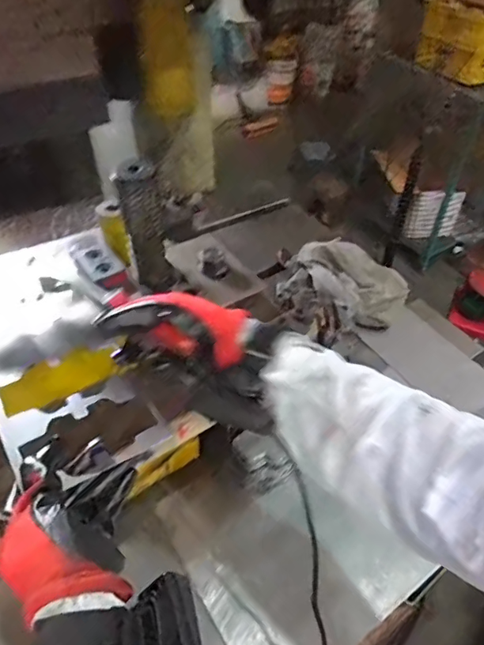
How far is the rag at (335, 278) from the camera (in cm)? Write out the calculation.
Endpoints: (278, 257), (408, 296)
Actual span ≈ 24.1 cm
Span in the image = √((408 - 278)² + (296 - 257)²) = 136 px
Focal length ≈ 490 px
Depth = focal length × actual span / span in the image = 490 × 24.1 / 136 = 86.8 cm
